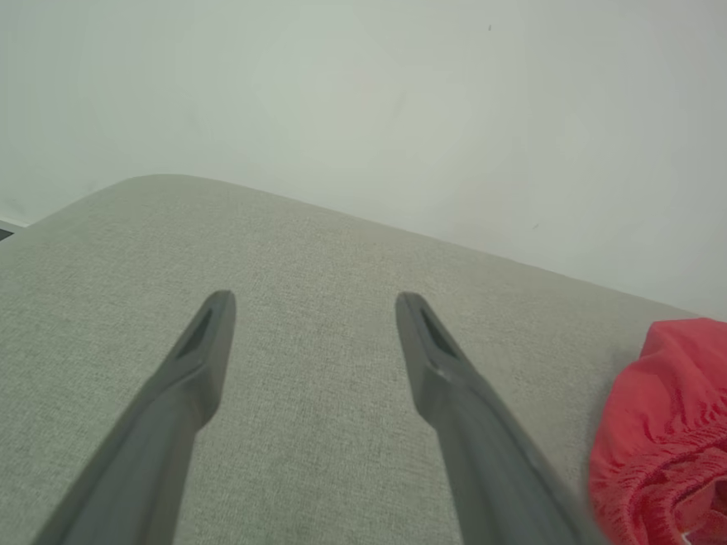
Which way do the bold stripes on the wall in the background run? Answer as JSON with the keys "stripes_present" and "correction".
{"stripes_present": false, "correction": "The wall has no bold stripes; it is plain and pale."}
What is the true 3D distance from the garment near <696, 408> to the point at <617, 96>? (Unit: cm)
50 centimetres
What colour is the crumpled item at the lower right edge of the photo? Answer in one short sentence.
The crumpled item is red.
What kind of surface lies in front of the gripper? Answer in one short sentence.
It is a broad, plain, greyish surface with a woven, fabric-like texture.
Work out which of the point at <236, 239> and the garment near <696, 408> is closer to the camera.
the garment near <696, 408>
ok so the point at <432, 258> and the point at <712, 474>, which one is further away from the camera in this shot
the point at <432, 258>
